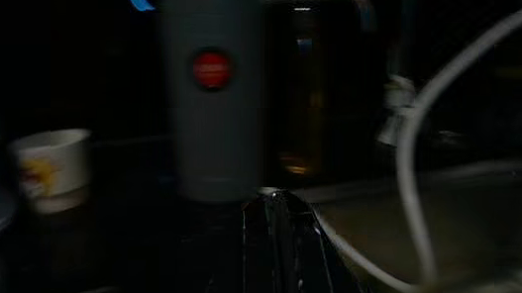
The true width of the red badge is 3.9 cm.
